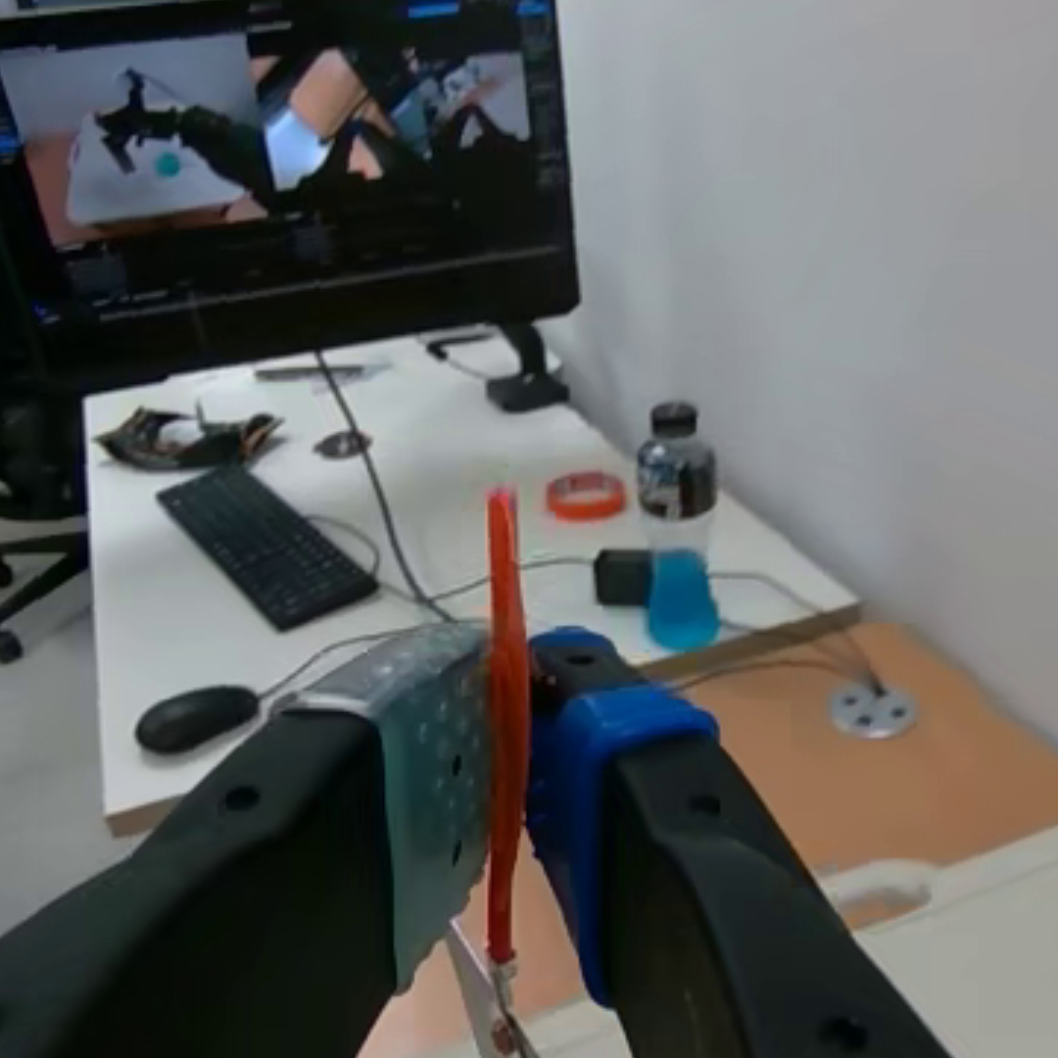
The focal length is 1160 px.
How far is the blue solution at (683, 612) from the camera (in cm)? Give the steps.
Actual size ≈ 9.2 cm
Endpoints: (683, 551), (683, 650)
Size in pixels = 650 - 551 = 99 px
Depth = focal length · actual size / size in pixels = 1160 · 9.2 / 99 = 107.8 cm
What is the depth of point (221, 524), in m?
1.287
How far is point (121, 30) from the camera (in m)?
1.104
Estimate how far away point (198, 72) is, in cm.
114.6
